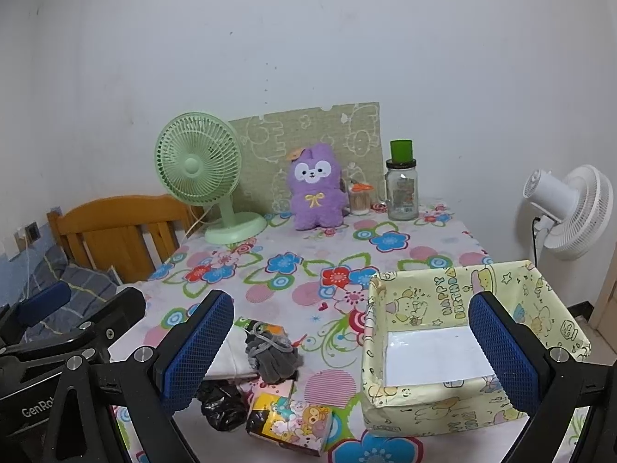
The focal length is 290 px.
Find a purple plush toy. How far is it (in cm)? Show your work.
Location: (318, 200)
Edges: (290, 188), (339, 183)
Size in the image = √((339 − 290)² + (188 − 183)²) = 49 px
Real size ≈ 12.4 cm
Depth = focal length × real size / size in the image = 290 × 12.4 / 49 = 73.4 cm
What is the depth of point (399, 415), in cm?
17.1
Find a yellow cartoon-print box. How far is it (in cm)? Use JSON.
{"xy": [405, 300], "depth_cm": 31.5}
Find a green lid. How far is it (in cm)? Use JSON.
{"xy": [400, 146], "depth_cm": 63.1}
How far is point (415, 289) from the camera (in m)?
0.309
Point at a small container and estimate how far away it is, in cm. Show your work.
Location: (402, 198)
Edges: (399, 139), (403, 220)
Size in the image = √((403 − 399)² + (220 − 139)²) = 81 px
Real size ≈ 19.1 cm
Depth = focal length × real size / size in the image = 290 × 19.1 / 81 = 68.4 cm
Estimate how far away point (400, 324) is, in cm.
32.7
